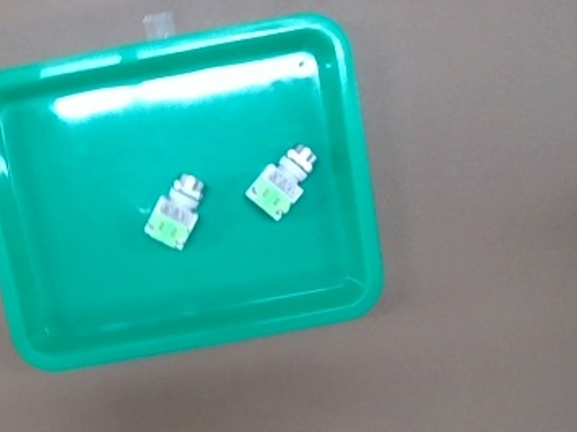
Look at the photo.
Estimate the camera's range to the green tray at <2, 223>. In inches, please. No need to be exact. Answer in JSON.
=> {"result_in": 20}
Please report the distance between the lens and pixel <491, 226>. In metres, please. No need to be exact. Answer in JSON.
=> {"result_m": 0.60}
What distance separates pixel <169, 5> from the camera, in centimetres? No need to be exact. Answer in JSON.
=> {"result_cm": 54}
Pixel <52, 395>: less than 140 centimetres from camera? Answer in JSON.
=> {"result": true}
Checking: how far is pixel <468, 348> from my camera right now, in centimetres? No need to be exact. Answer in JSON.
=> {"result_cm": 61}
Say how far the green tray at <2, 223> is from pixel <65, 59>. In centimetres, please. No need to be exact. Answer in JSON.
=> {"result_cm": 15}
